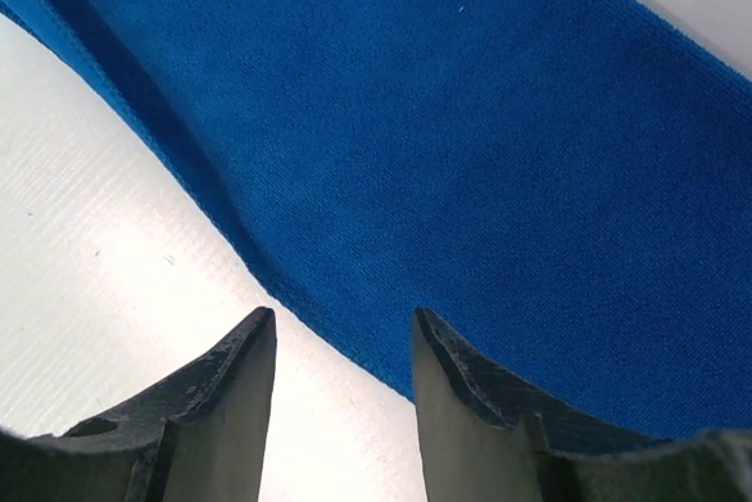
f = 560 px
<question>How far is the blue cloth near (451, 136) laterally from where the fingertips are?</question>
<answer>36 millimeters to the right</answer>
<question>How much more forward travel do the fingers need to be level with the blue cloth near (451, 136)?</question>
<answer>68 millimeters</answer>
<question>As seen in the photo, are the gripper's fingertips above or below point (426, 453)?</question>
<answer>above</answer>
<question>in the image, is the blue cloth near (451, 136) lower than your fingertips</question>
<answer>no</answer>
